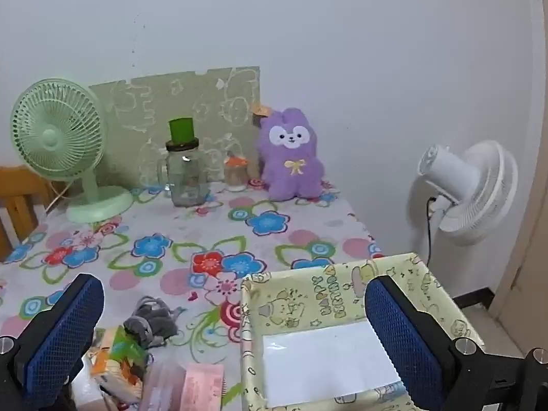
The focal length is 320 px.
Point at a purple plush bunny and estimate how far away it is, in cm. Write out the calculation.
Position in the image: (286, 144)
Endpoints: (263, 159), (315, 150)
Apparent size = sqrt((315 - 263)^2 + (159 - 150)^2) = 53 px
Physical size: about 12.0 cm
Distance = focal length * physical size / apparent size = 320 * 12.0 / 53 = 72.5 cm
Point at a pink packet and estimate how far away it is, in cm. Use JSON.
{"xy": [200, 407], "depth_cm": 25.3}
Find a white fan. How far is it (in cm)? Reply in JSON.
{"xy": [477, 184], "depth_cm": 61.7}
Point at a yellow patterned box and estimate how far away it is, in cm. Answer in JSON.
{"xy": [314, 298], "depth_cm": 31.2}
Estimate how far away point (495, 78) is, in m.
0.705
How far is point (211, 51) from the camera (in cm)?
70.5
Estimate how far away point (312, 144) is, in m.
0.699
